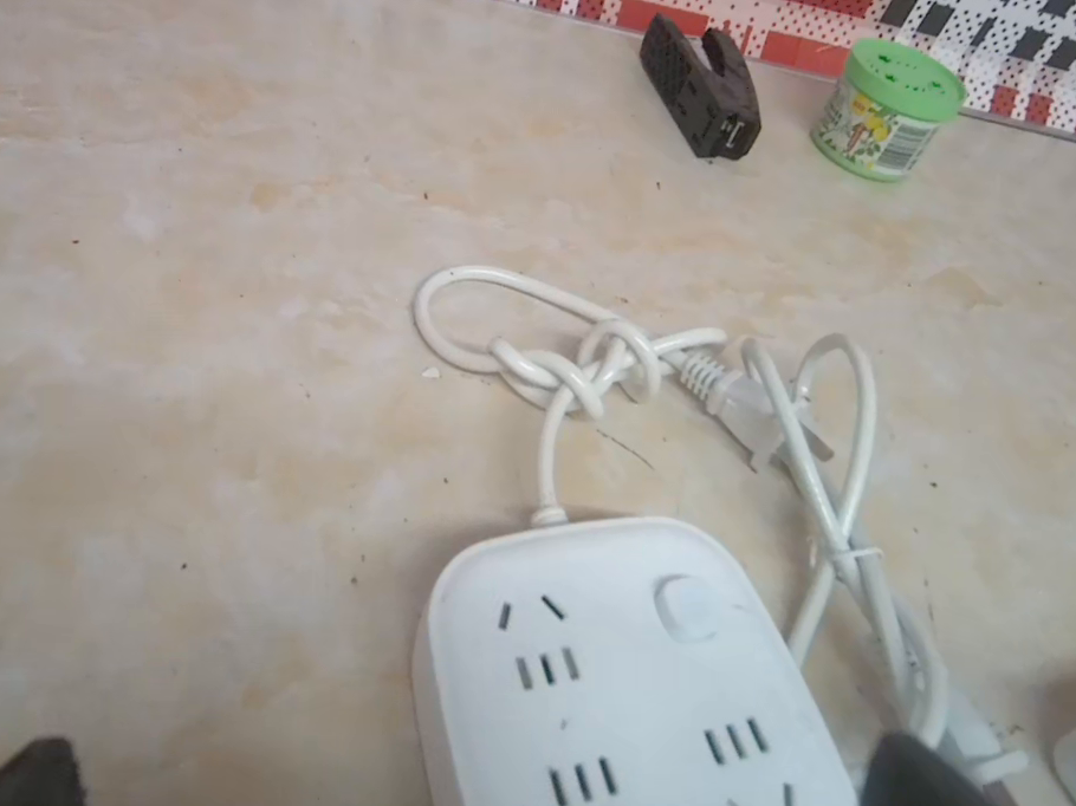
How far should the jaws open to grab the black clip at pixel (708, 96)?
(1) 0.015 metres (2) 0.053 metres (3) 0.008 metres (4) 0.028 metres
2
